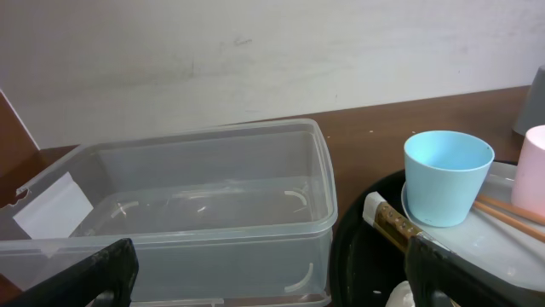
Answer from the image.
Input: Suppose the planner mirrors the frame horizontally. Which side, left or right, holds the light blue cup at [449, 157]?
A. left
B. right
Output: A.
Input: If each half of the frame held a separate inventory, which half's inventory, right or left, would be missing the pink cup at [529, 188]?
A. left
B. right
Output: A.
